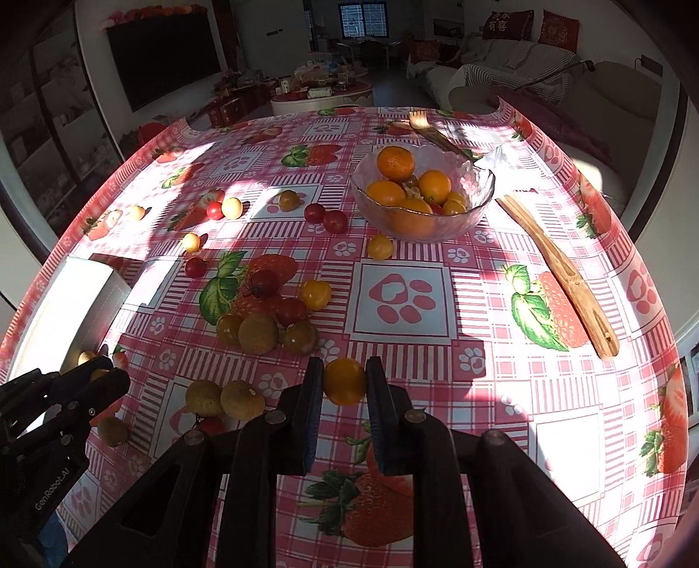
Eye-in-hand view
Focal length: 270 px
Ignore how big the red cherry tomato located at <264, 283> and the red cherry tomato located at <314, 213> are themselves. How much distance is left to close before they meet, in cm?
7

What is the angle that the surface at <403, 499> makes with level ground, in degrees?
0

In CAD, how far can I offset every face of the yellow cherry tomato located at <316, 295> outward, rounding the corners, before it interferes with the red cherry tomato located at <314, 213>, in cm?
8

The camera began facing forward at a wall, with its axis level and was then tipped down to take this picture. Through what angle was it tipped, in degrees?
52

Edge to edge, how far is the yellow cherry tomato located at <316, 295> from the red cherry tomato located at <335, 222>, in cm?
7

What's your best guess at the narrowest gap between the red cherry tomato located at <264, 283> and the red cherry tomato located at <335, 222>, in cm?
6

